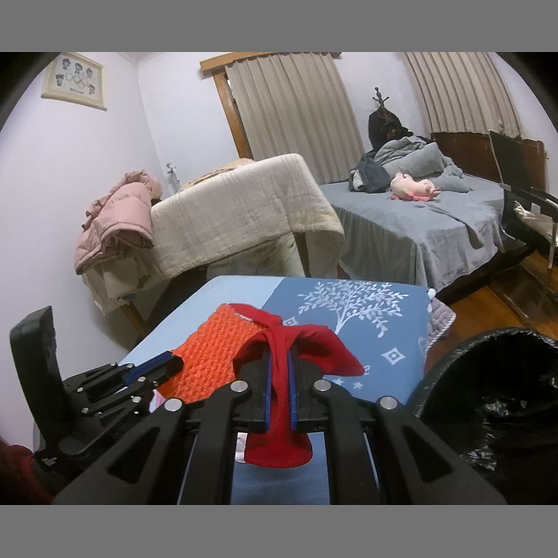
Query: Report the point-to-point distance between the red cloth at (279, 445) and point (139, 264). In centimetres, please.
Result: around 79.9 centimeters
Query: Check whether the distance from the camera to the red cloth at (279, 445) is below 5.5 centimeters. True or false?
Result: false
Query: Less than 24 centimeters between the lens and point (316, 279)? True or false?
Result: false
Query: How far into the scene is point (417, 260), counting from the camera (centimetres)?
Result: around 64.6 centimeters
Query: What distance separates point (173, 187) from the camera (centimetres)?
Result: around 216.8 centimeters
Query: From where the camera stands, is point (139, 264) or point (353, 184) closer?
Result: point (139, 264)
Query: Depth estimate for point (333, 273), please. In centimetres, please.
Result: around 78.1 centimeters
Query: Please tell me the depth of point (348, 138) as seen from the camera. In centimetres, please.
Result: around 219.3 centimeters
